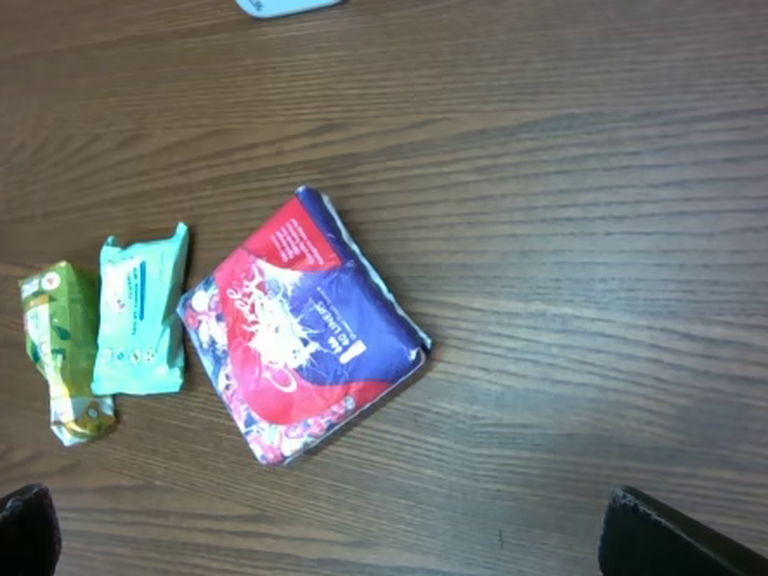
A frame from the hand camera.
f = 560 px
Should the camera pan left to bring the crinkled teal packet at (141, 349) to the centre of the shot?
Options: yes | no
yes
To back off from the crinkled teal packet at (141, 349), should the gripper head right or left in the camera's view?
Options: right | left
right
